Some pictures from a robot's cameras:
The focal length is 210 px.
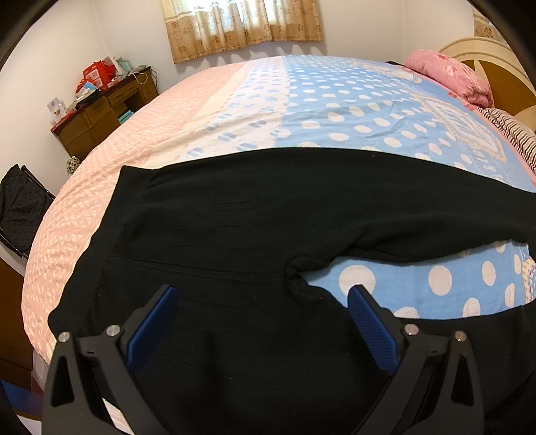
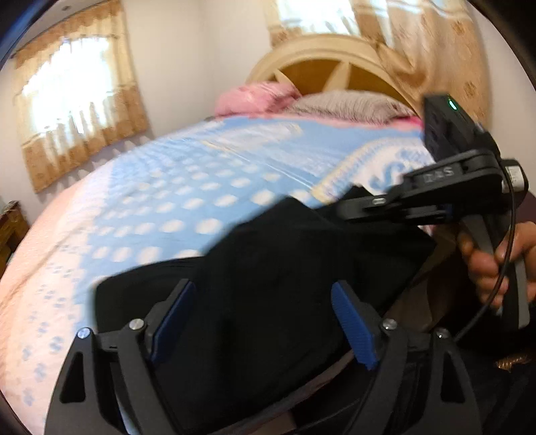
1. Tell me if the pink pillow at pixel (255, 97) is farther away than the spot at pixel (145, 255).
Yep.
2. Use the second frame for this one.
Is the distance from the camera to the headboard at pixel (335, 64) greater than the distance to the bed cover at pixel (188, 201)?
Yep.
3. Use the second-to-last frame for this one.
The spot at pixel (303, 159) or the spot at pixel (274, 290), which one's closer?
The spot at pixel (274, 290) is closer to the camera.
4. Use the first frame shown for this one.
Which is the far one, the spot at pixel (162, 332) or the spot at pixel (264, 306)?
That would be the spot at pixel (264, 306).
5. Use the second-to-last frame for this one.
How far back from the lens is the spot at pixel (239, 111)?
I'd estimate 365 mm.
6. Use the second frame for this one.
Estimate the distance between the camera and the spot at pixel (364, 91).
It's 853 mm away.
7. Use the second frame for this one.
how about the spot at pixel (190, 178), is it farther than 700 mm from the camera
Nope.
